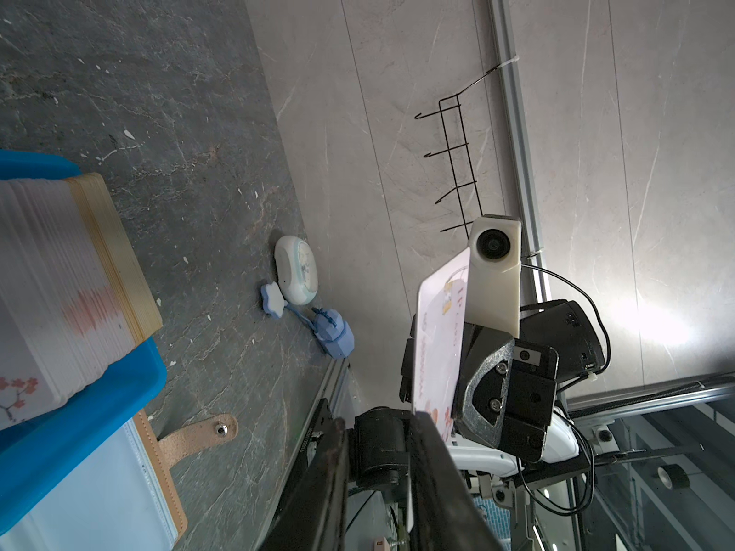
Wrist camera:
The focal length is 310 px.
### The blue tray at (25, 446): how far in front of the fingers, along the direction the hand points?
Something like 2.9 centimetres.

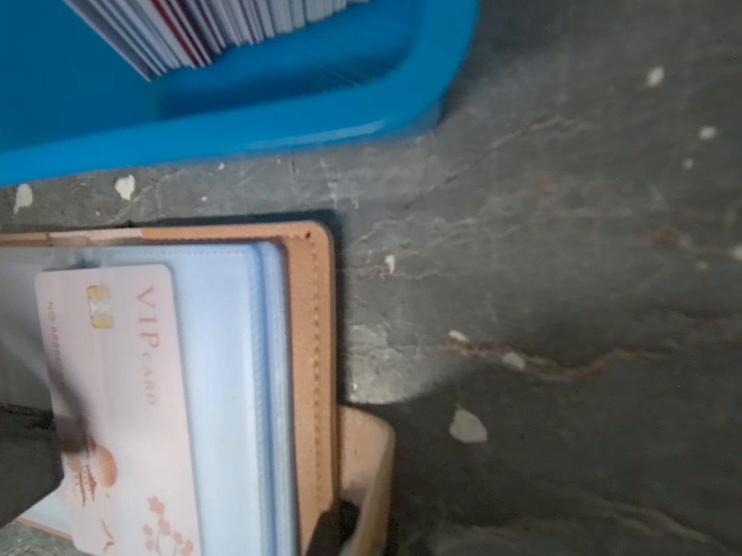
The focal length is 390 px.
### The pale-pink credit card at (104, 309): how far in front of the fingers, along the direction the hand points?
Something like 3.4 centimetres.

